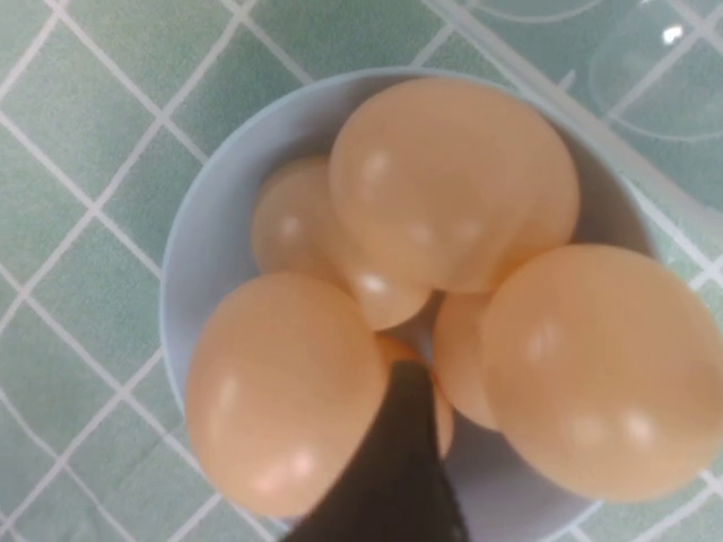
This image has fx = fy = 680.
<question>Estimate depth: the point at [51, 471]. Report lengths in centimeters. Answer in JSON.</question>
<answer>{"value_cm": 25.2}</answer>
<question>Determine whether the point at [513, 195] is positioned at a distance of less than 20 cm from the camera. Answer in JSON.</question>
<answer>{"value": true}</answer>
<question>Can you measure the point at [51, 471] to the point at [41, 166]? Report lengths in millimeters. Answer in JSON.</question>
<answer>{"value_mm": 110}</answer>
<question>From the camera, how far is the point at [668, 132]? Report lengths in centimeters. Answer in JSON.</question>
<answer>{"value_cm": 17.7}</answer>
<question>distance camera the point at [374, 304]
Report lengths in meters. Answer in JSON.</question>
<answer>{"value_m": 0.160}</answer>
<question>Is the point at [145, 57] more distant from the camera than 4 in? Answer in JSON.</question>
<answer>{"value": true}</answer>
